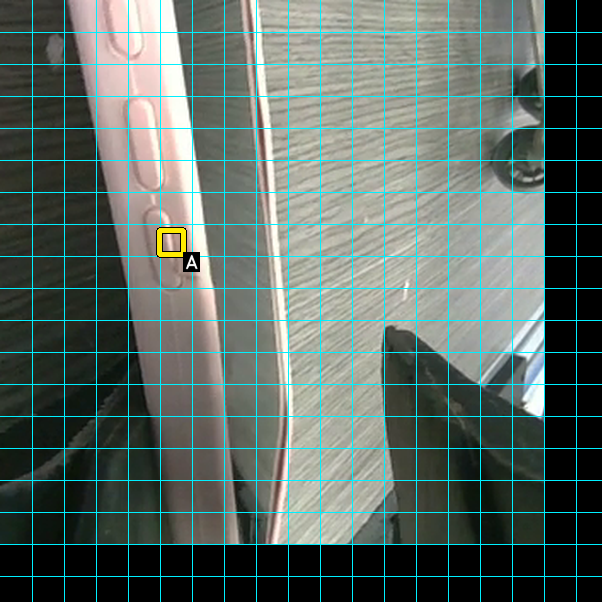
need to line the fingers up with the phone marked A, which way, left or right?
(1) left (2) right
1
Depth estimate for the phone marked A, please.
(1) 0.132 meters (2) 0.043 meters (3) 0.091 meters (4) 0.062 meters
3
